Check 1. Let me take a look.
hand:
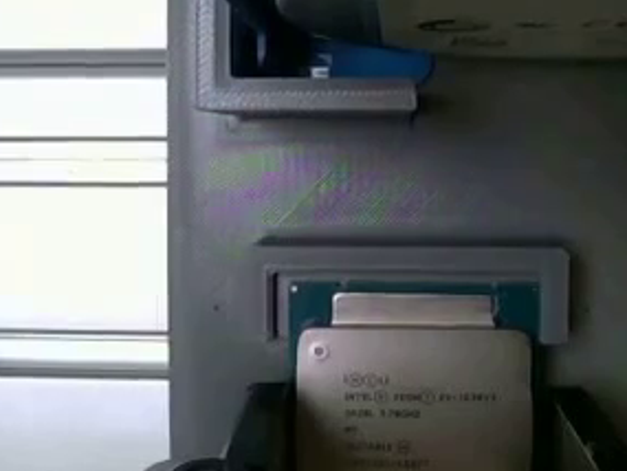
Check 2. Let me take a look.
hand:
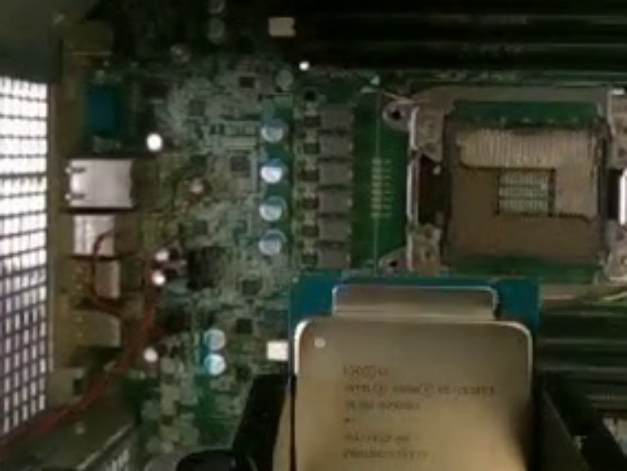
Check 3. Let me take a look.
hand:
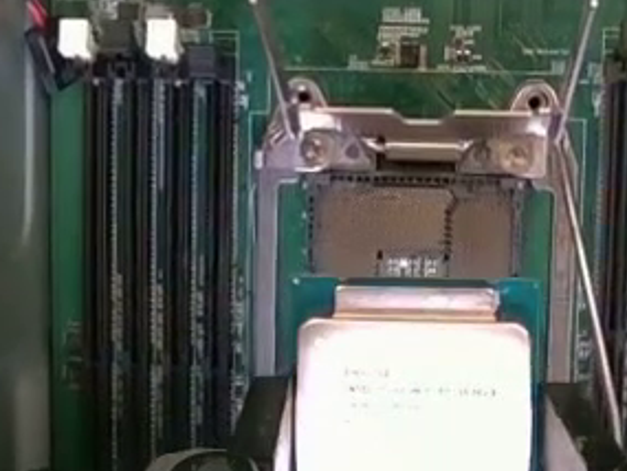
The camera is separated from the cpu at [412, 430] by 14.5 cm.
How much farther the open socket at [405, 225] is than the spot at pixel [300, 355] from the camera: 5.8 cm.
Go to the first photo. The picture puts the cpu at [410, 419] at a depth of 14.9 cm.
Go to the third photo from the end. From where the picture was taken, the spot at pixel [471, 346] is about 14.8 cm away.
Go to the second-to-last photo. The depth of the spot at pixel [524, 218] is 31.7 cm.
